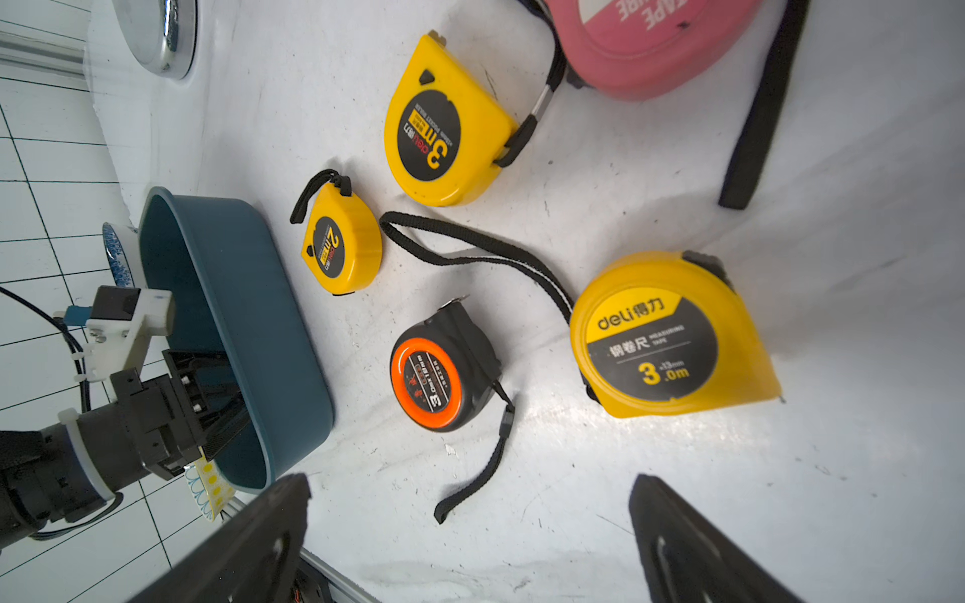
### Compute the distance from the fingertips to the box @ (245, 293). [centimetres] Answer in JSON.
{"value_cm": 24.5}

